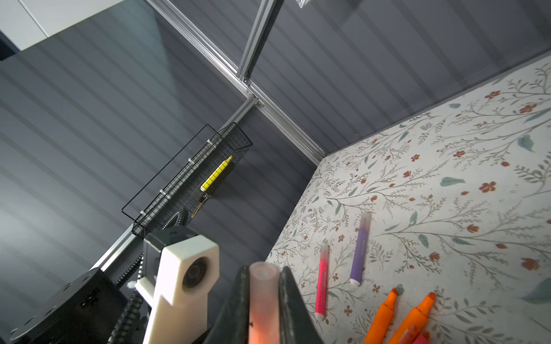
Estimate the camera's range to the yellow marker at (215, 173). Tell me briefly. Approximately 52.6 cm.
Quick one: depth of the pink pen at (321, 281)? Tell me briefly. About 35.7 cm.
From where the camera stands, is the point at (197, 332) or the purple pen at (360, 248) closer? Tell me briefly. The point at (197, 332), by the look of it.
